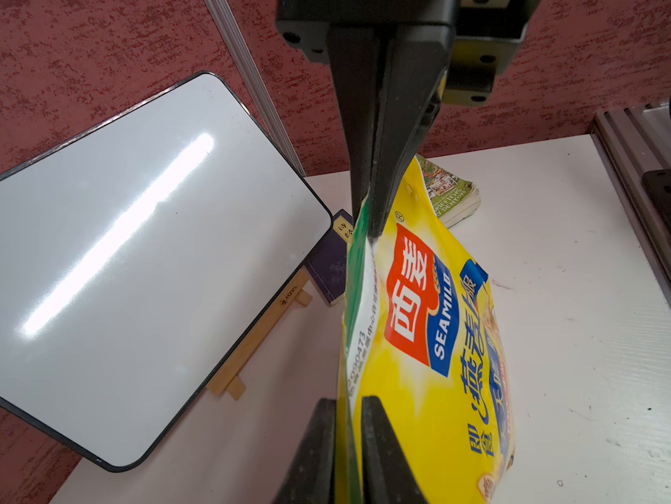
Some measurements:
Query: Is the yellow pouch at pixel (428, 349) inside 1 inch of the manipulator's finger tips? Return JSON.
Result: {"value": false}
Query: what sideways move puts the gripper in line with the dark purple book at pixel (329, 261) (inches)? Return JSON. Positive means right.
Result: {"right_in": -1.4}
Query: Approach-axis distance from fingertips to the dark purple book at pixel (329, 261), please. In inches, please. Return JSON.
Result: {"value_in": 15.1}
